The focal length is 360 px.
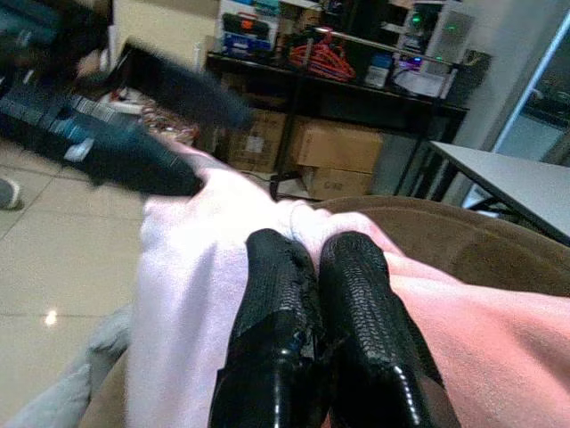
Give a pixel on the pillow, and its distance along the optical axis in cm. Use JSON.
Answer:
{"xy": [214, 259], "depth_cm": 12.4}

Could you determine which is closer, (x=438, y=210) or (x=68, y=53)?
(x=68, y=53)

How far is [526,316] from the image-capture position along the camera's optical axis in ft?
0.31

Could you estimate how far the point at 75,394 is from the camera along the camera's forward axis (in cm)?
56.6

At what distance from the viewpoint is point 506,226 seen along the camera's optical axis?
1.994ft

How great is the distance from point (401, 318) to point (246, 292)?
0.03 metres

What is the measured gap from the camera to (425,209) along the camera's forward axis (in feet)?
2.18

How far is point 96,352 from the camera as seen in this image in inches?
25.51

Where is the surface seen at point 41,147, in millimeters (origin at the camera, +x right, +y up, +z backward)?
(-80, 21, -117)

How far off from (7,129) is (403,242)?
606 mm

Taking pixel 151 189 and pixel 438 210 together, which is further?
pixel 438 210

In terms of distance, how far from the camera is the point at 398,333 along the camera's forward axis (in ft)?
0.20

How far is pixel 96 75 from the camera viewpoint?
18.1cm

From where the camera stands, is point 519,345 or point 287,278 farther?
point 519,345

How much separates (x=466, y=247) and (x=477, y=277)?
0.06 metres

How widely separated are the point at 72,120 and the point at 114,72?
81mm

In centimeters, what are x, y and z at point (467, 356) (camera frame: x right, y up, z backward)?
(4.9, -3.9, -9.6)

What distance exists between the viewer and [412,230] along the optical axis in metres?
0.64
